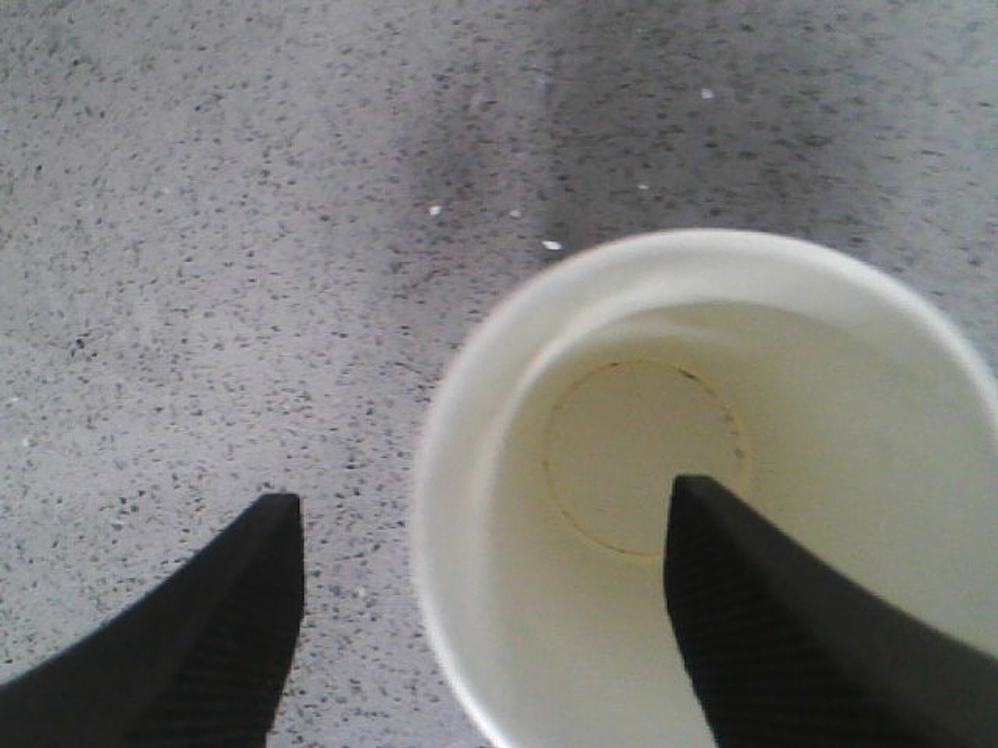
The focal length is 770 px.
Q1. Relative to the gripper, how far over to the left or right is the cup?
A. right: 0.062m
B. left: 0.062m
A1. A

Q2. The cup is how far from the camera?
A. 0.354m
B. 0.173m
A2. B

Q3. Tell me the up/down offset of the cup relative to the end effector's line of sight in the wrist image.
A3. Up: 0.004m

